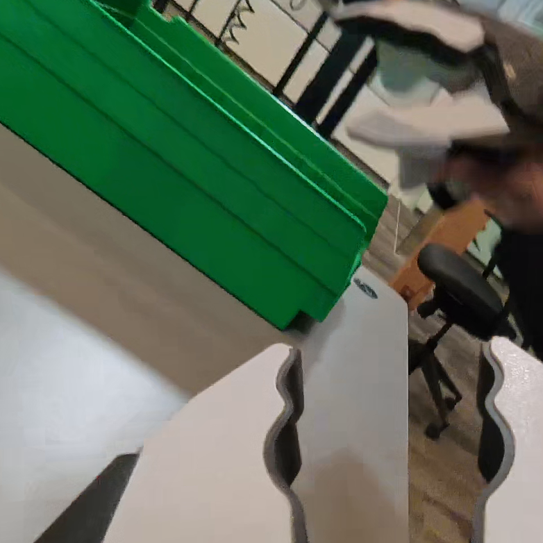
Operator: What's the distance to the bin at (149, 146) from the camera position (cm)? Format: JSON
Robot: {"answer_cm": 41.1}
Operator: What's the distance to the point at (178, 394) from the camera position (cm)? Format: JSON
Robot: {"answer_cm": 29.6}
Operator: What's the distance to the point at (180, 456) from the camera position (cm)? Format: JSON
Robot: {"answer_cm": 9.2}
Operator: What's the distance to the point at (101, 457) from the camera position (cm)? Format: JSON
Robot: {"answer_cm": 23.5}
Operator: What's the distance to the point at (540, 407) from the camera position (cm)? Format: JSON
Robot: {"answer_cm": 9.0}
